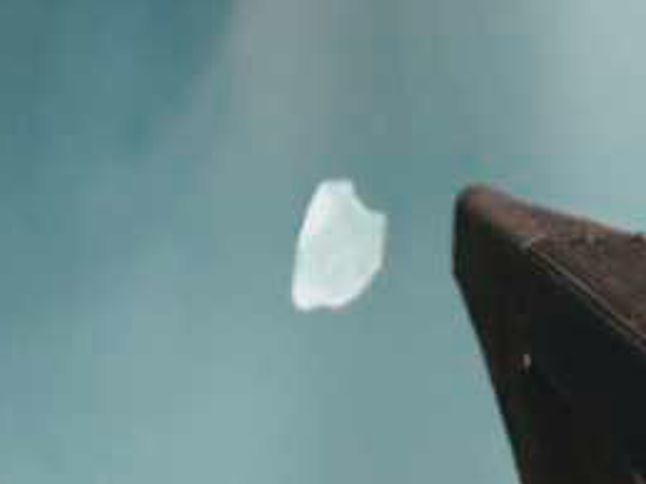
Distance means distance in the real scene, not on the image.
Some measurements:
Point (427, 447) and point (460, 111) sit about 48 mm from each other.
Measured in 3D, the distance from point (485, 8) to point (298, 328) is 55 mm.
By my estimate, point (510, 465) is 226 mm from the camera.
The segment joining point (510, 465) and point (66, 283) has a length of 67 mm.
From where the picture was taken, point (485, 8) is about 234 mm away.
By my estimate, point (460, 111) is 231 mm from the camera.
